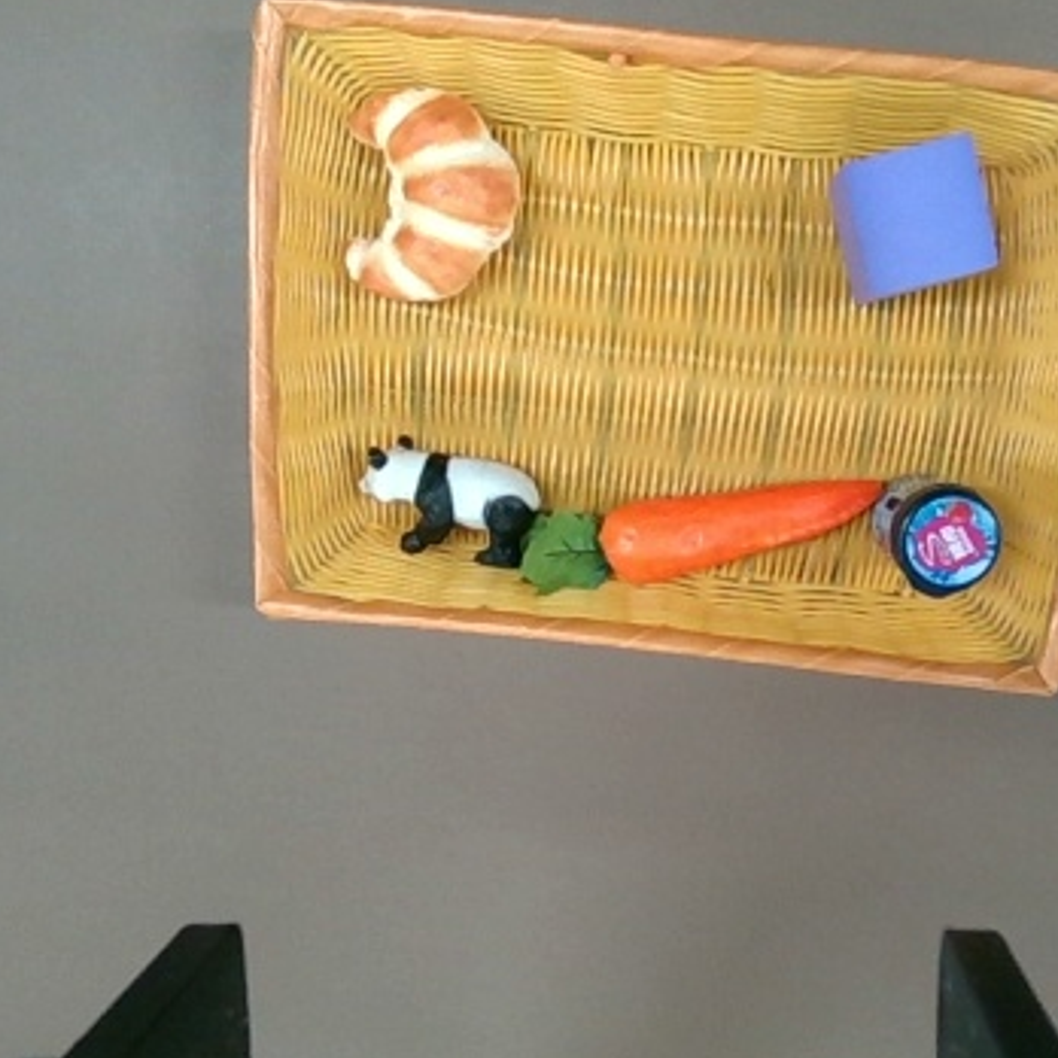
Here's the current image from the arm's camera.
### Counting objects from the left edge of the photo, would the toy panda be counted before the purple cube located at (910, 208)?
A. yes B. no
A

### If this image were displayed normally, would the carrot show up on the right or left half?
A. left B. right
B

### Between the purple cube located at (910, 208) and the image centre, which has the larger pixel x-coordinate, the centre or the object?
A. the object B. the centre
A

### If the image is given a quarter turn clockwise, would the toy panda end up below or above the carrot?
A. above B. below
A

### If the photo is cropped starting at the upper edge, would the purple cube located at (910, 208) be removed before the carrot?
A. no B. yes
B

